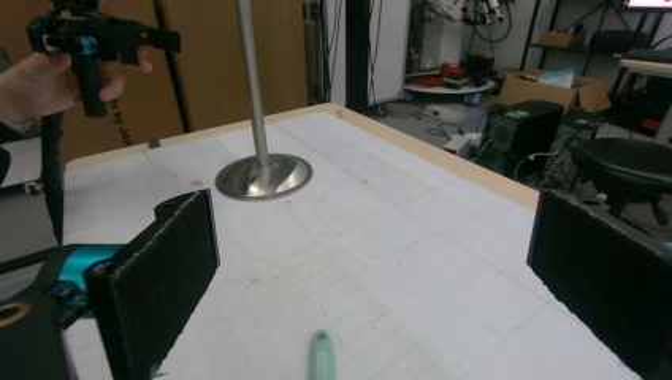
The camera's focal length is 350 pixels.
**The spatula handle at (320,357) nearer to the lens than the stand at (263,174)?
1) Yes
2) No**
1

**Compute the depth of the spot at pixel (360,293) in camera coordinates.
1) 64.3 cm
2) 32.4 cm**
2

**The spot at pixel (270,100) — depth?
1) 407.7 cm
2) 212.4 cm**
2

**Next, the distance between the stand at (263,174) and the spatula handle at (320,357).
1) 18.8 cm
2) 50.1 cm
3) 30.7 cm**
3

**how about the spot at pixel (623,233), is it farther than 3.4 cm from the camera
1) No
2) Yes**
2

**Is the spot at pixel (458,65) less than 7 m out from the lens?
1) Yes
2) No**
1

